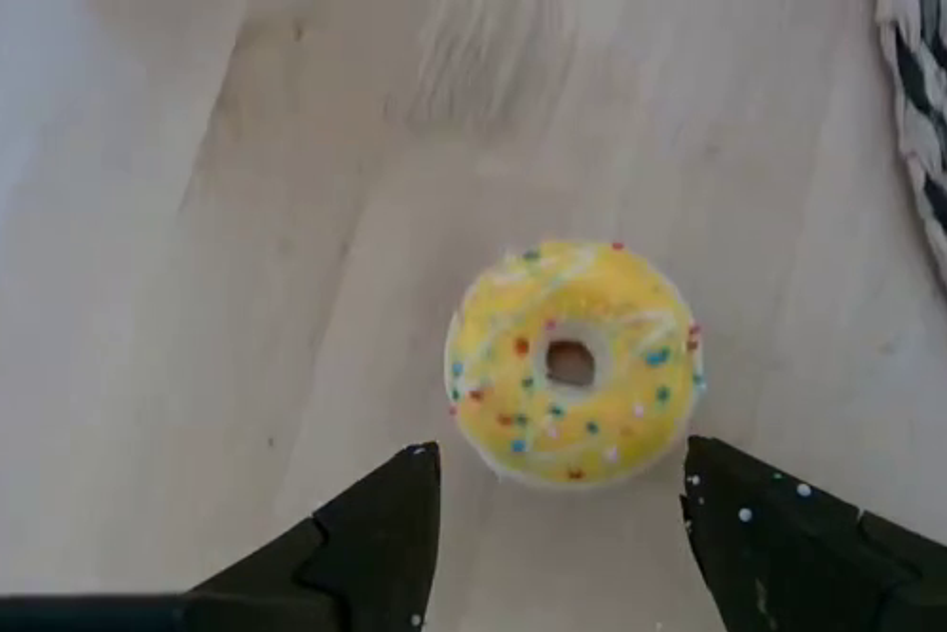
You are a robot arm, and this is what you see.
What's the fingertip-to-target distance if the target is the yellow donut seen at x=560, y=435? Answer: 0.005m
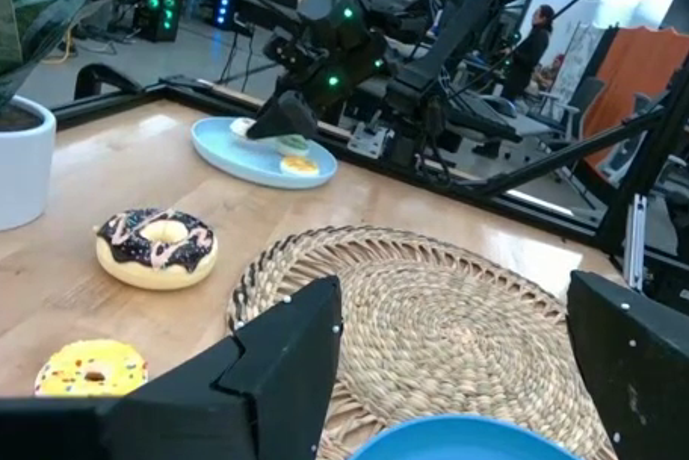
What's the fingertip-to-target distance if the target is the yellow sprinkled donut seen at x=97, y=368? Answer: 0.237m
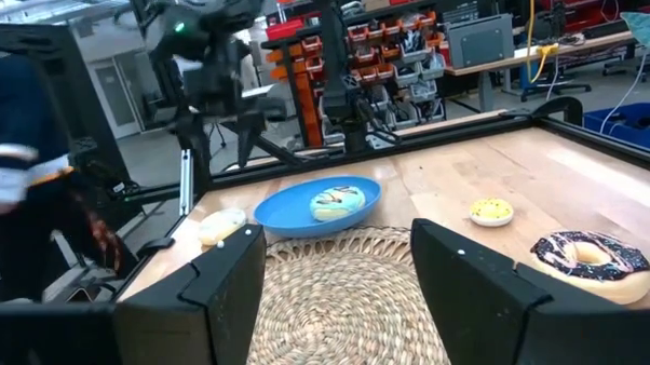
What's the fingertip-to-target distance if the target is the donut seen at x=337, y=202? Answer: 0.377m
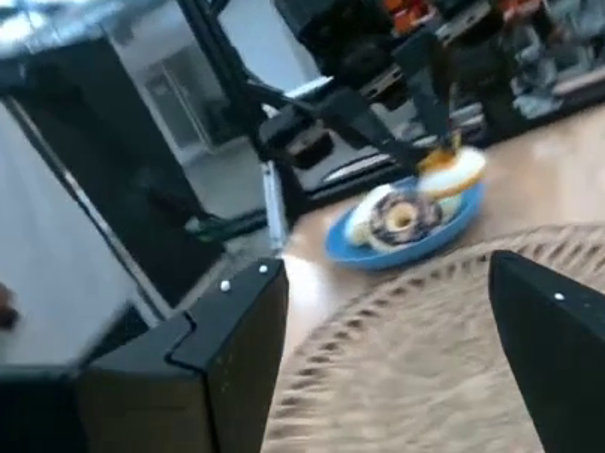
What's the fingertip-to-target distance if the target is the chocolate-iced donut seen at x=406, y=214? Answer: 0.411m
